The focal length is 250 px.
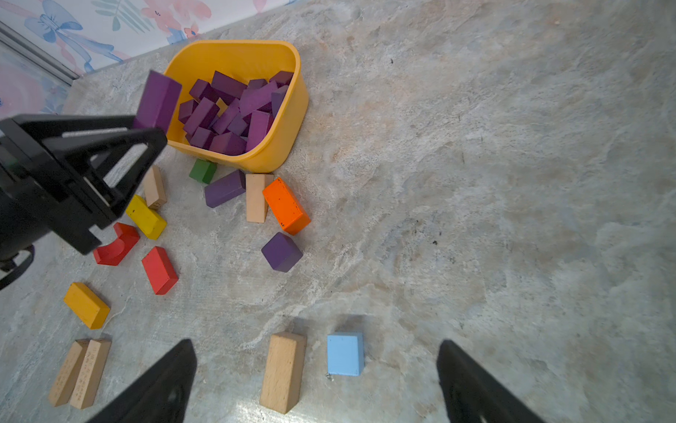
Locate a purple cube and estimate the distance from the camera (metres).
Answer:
(281, 251), 0.294 metres

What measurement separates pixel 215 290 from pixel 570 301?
1.291 feet

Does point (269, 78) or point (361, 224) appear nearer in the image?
point (361, 224)

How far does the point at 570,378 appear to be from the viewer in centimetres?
22.6

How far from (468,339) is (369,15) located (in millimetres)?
447

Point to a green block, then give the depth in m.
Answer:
(202, 171), 0.378 m

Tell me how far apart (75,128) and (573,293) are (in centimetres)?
46.5

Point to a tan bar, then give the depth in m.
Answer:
(256, 197), 0.340 m

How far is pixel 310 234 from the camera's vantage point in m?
0.322

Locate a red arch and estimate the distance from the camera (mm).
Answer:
[118, 243], 386 mm

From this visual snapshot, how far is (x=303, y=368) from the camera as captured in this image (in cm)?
28.0

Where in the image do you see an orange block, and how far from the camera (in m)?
(286, 205), 0.307 m

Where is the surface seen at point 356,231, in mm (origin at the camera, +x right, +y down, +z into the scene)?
(21, 23, 309)

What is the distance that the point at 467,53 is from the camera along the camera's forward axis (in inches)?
13.44

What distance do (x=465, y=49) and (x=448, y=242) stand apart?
24.8 cm

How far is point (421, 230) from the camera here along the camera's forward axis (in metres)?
0.291

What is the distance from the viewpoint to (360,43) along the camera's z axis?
1.288ft

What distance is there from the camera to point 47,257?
44.4 centimetres

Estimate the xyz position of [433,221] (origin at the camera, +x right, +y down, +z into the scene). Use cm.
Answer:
(10.7, 1.1, 29.0)

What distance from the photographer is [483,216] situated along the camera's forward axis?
28.0 cm

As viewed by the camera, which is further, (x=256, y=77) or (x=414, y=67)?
(x=256, y=77)

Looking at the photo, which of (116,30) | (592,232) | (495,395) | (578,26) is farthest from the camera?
(116,30)
